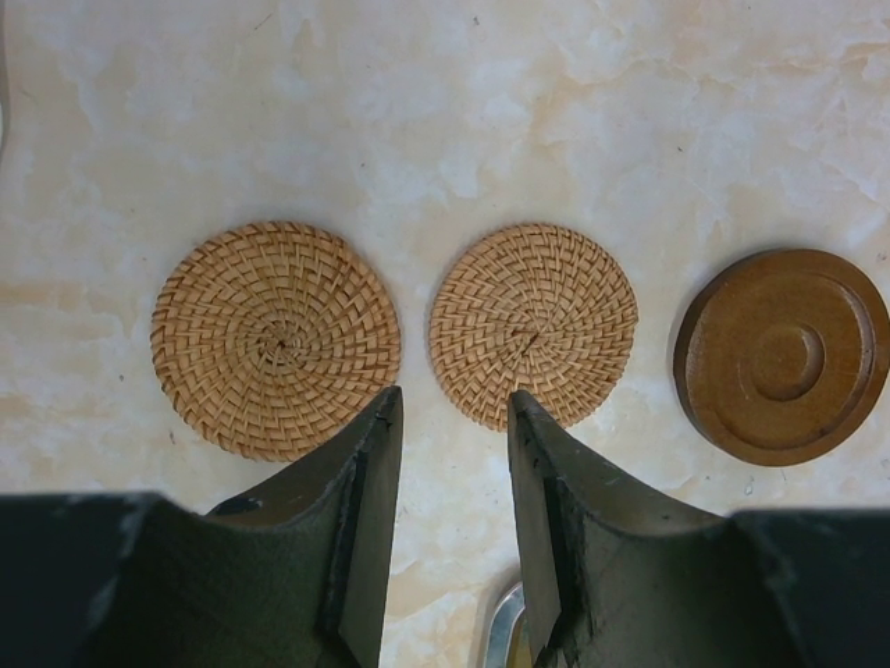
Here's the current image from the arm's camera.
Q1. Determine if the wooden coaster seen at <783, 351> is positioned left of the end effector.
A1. no

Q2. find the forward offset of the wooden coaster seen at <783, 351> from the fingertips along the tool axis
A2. approximately 87 millimetres

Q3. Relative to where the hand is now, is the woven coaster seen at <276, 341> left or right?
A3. left

